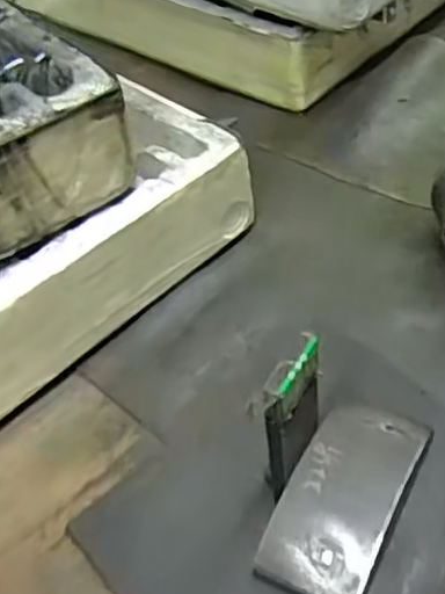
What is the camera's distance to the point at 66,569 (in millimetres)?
448

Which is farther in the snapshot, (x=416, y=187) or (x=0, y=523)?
(x=416, y=187)

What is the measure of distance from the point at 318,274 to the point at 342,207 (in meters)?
0.078

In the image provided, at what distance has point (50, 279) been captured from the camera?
1.565ft

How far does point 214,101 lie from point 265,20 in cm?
11.6

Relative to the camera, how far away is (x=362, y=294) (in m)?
0.560

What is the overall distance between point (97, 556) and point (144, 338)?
0.481 feet

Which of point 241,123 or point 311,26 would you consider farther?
point 241,123

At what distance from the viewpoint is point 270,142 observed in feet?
2.262

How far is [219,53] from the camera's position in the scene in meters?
0.727

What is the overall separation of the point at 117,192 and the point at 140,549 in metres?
0.218

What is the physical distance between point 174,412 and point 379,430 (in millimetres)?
136

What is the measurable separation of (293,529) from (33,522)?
16.0cm

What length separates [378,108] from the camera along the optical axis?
0.677 metres

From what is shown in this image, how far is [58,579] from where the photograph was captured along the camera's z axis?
445 mm

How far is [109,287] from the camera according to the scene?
52.0 cm

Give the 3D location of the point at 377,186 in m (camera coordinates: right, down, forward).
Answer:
(0.138, -0.099, 0.631)

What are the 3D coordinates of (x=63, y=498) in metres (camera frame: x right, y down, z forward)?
(-0.091, 0.116, 0.478)

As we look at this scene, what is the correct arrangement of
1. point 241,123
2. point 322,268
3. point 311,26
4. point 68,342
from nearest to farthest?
point 68,342
point 322,268
point 311,26
point 241,123

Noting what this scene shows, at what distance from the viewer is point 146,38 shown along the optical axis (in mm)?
797

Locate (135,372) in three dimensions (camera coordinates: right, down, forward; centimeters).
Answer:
(-5.6, 4.9, 52.3)

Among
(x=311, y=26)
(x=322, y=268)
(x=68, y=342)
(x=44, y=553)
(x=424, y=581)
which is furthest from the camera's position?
(x=311, y=26)

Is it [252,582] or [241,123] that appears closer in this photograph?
[252,582]
